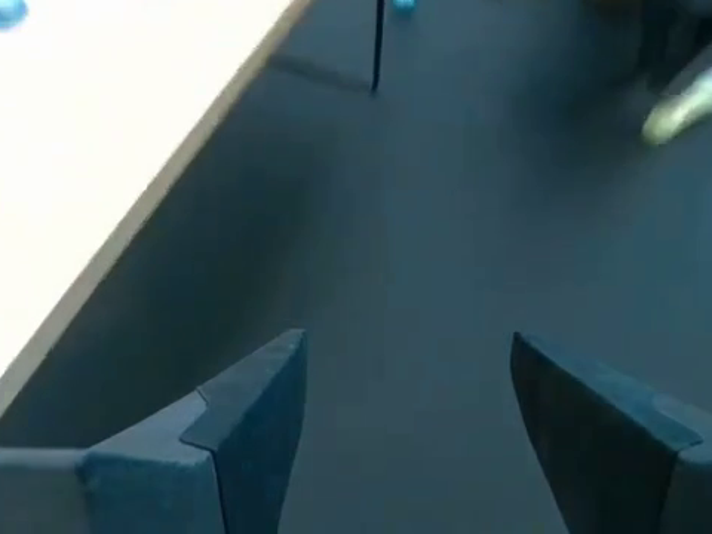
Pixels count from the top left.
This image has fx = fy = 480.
From the camera, the spot at (693, 254) is more distant than the spot at (482, 503) by 6.9 cm.
From where the picture was taken, the spot at (631, 165) is about 36.5 cm away.
The camera's distance to the spot at (485, 445) comes out to 27.5 cm.
Measured from the camera, the spot at (364, 255) is 33.1 cm away.
Measured from the camera, the spot at (335, 361) is 29.8 cm away.
